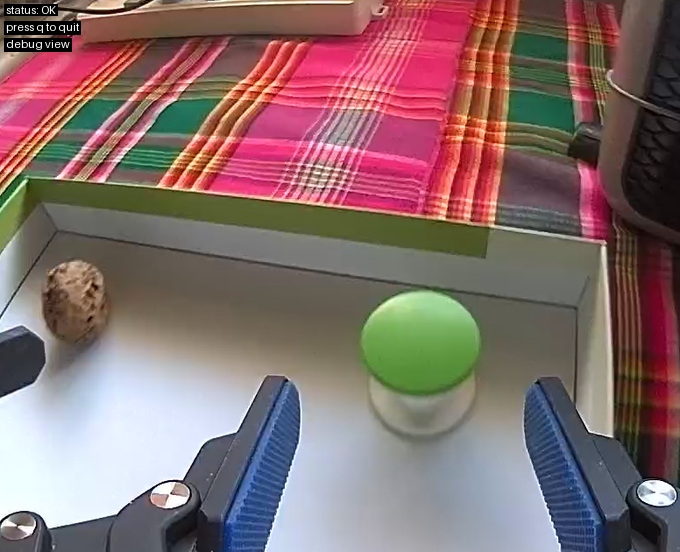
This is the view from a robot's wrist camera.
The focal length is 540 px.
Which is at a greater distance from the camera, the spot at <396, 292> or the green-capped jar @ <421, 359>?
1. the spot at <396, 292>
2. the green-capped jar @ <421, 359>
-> 1
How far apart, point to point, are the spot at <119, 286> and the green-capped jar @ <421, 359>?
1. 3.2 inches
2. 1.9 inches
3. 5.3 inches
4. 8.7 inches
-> 3
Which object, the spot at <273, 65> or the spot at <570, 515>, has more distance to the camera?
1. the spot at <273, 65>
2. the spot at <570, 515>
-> 1
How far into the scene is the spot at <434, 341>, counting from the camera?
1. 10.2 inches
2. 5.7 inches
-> 2
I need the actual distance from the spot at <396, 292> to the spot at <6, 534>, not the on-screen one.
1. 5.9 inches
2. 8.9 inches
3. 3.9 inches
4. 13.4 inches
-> 1
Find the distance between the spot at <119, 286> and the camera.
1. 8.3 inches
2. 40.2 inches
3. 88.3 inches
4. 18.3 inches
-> 1
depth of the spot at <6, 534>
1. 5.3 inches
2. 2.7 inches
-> 2
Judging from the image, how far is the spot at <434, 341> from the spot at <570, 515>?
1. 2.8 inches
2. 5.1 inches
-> 1
